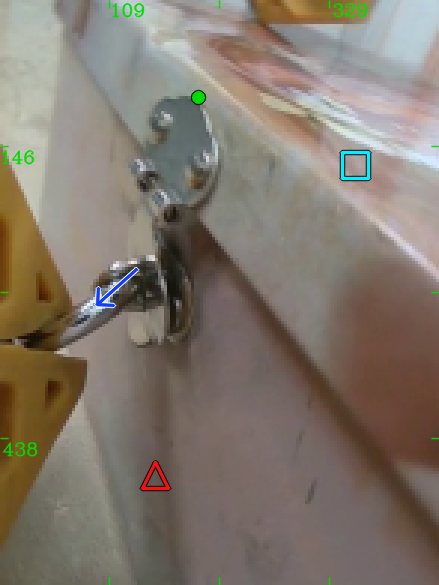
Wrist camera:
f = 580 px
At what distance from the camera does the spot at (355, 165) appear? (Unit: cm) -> Roughly 6.4 cm.
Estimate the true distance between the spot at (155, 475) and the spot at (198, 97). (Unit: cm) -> Best guess: 6.1 cm.
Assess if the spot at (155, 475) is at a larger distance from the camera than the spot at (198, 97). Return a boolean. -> true
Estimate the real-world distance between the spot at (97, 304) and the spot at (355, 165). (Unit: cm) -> roughly 4.1 cm
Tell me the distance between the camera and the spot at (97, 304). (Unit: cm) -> It's about 8.4 cm away.
